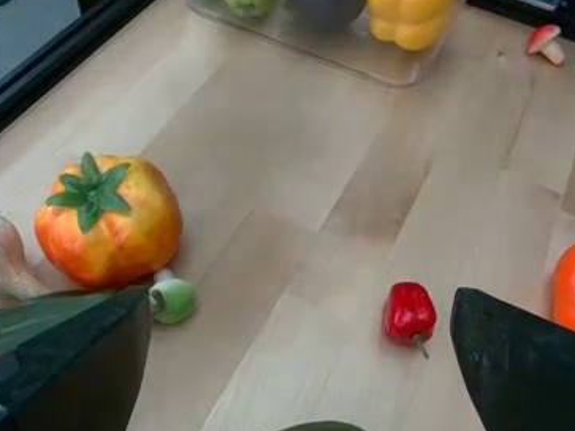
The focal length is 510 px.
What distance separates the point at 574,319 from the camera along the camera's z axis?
29.8 centimetres

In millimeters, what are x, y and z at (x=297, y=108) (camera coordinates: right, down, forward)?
(7, -84, 408)

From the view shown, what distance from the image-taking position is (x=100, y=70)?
413 millimetres

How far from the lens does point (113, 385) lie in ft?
0.270

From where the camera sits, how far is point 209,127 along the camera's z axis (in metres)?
0.388

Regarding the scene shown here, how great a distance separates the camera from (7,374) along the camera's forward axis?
0.212 ft

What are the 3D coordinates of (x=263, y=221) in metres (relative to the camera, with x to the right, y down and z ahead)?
(-0.017, 0.004, 0.346)

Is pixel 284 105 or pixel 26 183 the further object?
pixel 284 105

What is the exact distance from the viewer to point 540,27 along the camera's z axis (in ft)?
1.572

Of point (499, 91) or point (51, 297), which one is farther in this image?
point (499, 91)

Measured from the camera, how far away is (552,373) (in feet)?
0.249

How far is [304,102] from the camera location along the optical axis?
1.352ft

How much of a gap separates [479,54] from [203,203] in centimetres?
28.9

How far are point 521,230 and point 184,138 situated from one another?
0.248 meters

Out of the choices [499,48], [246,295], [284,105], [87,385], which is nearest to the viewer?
[87,385]

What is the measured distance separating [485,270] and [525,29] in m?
0.276

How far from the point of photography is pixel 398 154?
0.389m

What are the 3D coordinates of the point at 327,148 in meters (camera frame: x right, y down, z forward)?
(0.029, -0.050, 0.387)

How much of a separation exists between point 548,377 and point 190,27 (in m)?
0.440

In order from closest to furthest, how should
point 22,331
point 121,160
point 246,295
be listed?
point 22,331 < point 121,160 < point 246,295

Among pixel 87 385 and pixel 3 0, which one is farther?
pixel 3 0

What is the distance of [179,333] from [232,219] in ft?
0.281

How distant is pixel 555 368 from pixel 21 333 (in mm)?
256
